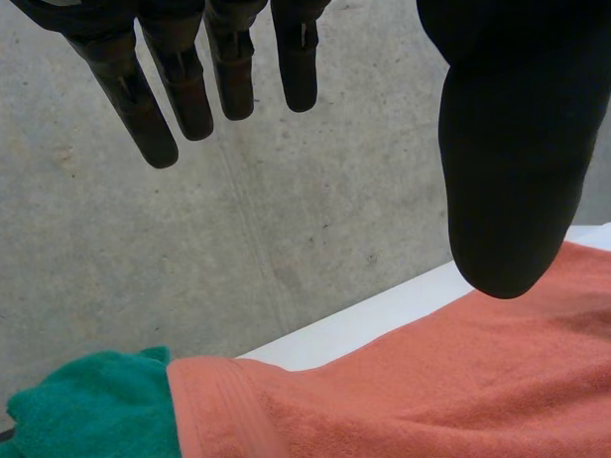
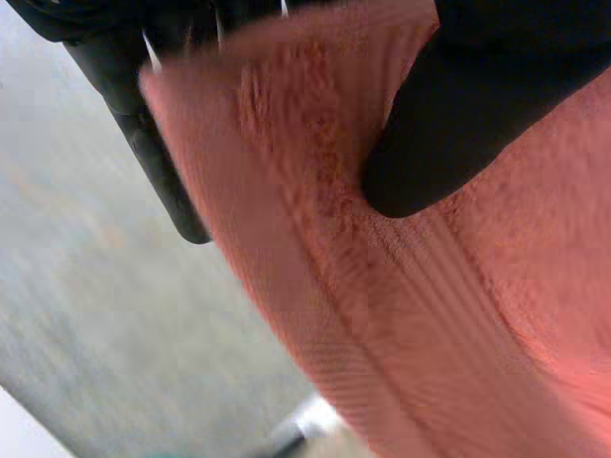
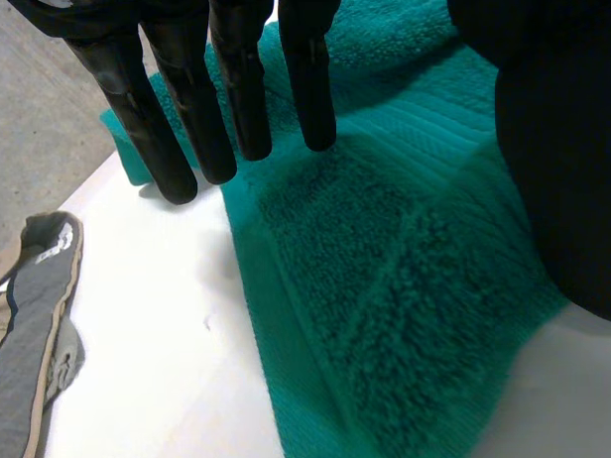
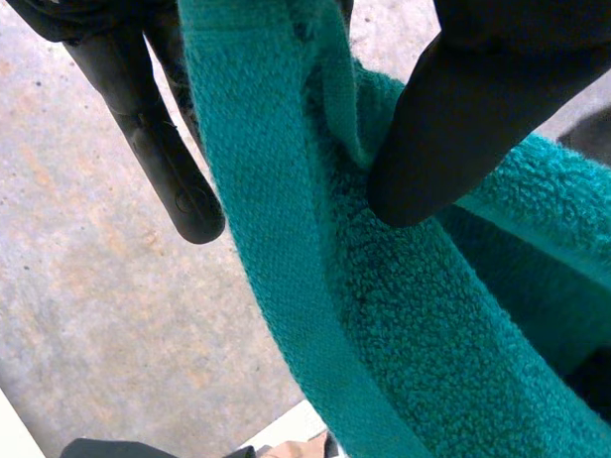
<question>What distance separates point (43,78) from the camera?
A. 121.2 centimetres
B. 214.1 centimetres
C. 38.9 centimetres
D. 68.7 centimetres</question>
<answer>D. 68.7 centimetres</answer>
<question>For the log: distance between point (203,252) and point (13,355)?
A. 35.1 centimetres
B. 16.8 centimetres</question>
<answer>A. 35.1 centimetres</answer>
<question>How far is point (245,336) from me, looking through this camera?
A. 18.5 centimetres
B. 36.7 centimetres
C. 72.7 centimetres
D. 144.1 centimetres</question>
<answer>C. 72.7 centimetres</answer>
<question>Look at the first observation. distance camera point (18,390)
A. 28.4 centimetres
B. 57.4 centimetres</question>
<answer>B. 57.4 centimetres</answer>
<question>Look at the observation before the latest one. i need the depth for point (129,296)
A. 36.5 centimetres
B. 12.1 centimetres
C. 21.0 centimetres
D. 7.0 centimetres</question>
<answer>C. 21.0 centimetres</answer>
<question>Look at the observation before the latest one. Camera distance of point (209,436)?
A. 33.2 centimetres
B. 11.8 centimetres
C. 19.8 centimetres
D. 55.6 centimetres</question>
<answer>B. 11.8 centimetres</answer>
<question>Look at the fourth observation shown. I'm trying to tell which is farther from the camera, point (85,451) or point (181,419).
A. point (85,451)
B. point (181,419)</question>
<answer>B. point (181,419)</answer>
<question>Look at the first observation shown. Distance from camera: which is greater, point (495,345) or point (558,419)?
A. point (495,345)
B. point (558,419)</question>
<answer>A. point (495,345)</answer>
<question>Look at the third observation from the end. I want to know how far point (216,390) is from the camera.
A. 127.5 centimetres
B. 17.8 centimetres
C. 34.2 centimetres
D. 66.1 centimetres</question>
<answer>D. 66.1 centimetres</answer>
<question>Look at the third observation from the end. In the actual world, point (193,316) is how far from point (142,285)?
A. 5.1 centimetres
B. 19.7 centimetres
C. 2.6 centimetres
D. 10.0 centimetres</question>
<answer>D. 10.0 centimetres</answer>
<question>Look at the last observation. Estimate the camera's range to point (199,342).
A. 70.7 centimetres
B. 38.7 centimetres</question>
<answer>A. 70.7 centimetres</answer>
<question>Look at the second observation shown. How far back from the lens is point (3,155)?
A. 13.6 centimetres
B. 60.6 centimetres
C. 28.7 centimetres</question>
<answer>B. 60.6 centimetres</answer>
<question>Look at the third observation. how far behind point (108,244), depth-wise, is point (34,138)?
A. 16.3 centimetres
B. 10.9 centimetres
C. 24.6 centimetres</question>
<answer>C. 24.6 centimetres</answer>
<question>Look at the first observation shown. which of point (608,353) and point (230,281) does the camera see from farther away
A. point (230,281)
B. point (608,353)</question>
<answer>A. point (230,281)</answer>
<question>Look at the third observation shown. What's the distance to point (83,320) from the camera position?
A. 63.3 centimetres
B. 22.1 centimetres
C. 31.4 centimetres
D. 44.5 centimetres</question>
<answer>B. 22.1 centimetres</answer>
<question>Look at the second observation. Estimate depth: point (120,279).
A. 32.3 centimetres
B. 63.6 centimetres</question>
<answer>B. 63.6 centimetres</answer>
